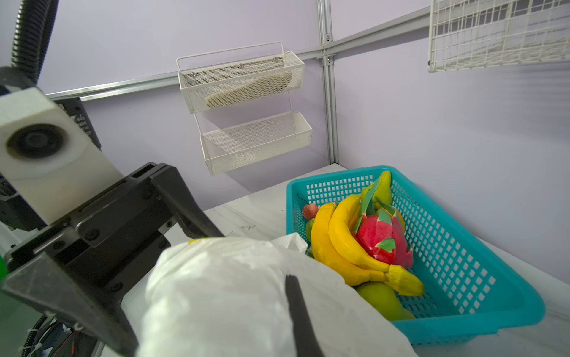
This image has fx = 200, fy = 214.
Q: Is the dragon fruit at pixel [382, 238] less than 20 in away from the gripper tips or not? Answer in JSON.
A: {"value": true}
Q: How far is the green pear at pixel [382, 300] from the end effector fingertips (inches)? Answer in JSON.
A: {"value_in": 9.3}
